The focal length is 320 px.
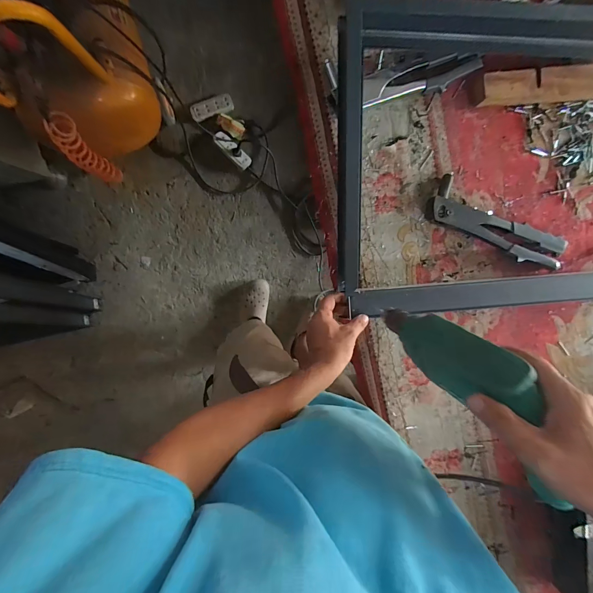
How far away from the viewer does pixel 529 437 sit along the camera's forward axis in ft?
0.878

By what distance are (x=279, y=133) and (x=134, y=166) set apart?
53.0 cm

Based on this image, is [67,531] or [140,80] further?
[140,80]

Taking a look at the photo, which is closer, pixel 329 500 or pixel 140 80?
pixel 329 500

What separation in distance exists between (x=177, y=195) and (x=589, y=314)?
1.234 metres

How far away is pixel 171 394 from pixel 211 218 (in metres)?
0.713

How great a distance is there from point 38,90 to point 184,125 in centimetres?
55.8

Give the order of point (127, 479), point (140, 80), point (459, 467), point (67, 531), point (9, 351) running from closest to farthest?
point (67, 531) < point (127, 479) < point (459, 467) < point (140, 80) < point (9, 351)

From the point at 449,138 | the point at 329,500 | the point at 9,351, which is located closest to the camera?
the point at 329,500

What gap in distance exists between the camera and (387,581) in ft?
0.731

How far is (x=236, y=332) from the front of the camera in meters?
0.830

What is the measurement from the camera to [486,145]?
0.533 meters

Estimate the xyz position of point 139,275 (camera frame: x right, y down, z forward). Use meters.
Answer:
(-0.607, -0.082, 1.242)

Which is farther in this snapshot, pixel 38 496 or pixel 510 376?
pixel 510 376

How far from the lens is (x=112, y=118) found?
85.7 centimetres

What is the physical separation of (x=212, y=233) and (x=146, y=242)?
25.0cm

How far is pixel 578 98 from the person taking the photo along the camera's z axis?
20.49 inches

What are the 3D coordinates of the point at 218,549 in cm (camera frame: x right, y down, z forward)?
(-5.2, 16.7, 21.3)

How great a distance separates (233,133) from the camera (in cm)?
116.4

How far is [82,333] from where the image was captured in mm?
1249

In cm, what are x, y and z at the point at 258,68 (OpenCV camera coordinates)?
(-13.0, -78.5, 110.8)

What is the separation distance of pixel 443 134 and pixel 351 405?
457 mm

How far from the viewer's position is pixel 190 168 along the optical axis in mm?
1189
